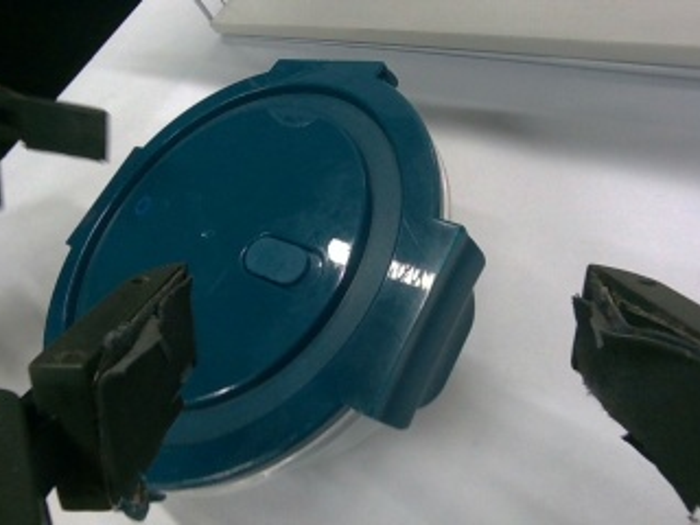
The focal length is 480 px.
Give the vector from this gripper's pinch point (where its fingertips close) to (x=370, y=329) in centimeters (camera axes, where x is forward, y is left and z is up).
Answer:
(0.0, 0.2, -0.9)

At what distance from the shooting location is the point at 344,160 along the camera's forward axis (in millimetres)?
140

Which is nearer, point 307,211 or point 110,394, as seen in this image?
point 110,394

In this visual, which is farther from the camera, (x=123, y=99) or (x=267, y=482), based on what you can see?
(x=123, y=99)

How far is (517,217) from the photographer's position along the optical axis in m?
0.19

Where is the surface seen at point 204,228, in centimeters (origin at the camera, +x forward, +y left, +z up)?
(15.4, 4.7, 1.1)

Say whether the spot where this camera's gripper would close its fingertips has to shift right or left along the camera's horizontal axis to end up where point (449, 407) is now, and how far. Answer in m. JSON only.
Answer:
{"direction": "right", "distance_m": 0.028}

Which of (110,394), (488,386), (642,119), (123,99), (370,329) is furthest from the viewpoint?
(123,99)

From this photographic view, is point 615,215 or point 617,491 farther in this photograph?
point 615,215

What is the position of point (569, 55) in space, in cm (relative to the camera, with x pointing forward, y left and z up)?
(20.4, -9.4, 8.9)

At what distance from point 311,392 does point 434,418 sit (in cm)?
7.1

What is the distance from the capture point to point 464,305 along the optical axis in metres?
0.12

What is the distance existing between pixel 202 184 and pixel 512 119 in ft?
0.45

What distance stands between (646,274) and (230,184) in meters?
0.14

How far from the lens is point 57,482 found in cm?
6.4

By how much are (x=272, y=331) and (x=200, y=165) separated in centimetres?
7.9

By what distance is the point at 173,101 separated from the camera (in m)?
0.34

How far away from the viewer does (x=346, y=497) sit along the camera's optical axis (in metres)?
0.17

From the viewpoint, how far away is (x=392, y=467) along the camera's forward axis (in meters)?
0.17

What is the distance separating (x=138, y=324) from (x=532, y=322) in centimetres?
13.5

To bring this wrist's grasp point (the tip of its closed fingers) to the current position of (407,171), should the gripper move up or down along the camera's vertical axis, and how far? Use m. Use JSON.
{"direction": "up", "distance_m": 0.031}

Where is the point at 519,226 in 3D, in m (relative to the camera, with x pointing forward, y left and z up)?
(0.186, -0.066, 0.014)

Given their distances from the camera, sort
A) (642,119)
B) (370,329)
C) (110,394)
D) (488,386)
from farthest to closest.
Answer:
(642,119) → (488,386) → (370,329) → (110,394)

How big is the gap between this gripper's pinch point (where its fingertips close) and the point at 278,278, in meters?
0.03

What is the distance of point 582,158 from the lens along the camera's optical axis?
0.19 metres

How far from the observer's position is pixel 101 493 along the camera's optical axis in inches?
2.55

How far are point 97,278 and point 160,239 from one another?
0.03m
